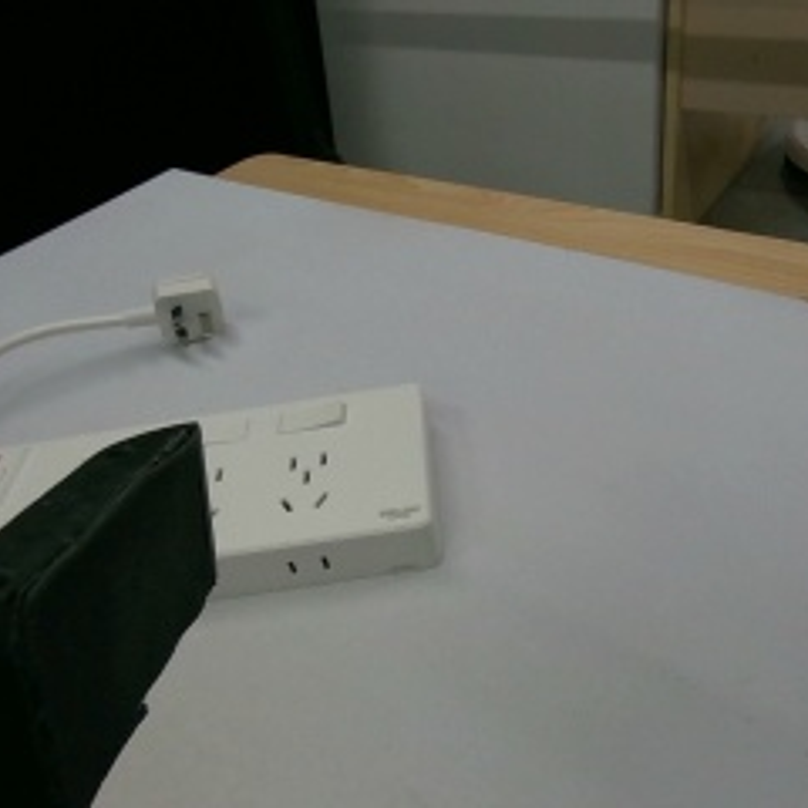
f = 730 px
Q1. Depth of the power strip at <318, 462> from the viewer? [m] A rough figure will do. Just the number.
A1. 0.30

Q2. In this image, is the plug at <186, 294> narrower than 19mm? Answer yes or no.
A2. No

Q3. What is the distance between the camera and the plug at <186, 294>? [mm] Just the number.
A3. 404

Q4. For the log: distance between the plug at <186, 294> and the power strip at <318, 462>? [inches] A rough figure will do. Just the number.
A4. 7

